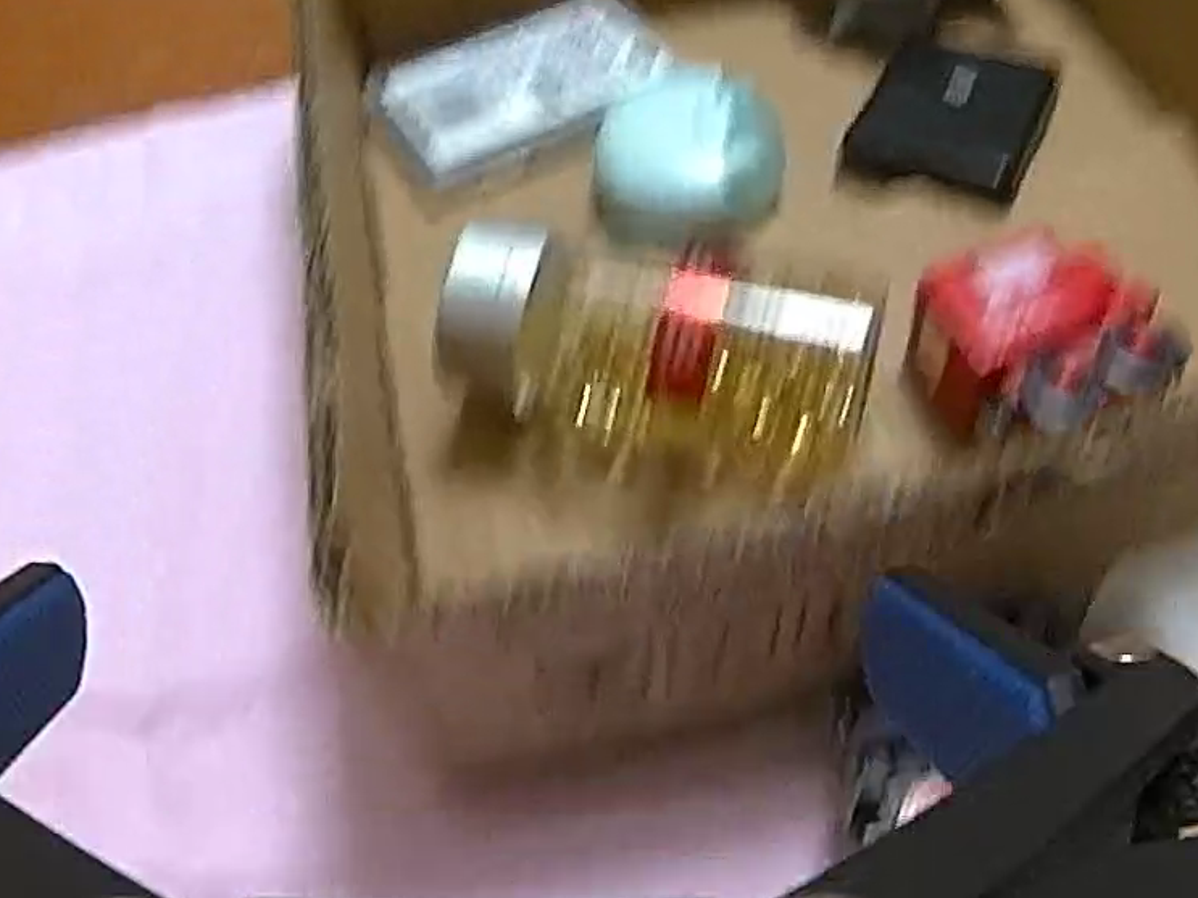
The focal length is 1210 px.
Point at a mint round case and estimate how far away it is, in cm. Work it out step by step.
Location: (684, 153)
Edges: (594, 159), (784, 159)
Apparent size = 784 - 594 = 190 px
Real size ~ 5.1 cm
Depth = focal length * real size / apparent size = 1210 * 5.1 / 190 = 32.5 cm
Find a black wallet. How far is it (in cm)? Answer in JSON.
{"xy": [950, 121], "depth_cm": 31.5}
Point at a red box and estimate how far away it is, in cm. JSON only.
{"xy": [1023, 315], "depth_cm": 24.4}
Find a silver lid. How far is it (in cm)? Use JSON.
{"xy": [495, 305], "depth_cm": 25.1}
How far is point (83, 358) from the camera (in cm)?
34.0
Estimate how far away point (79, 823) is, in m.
0.240
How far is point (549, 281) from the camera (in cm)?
25.2
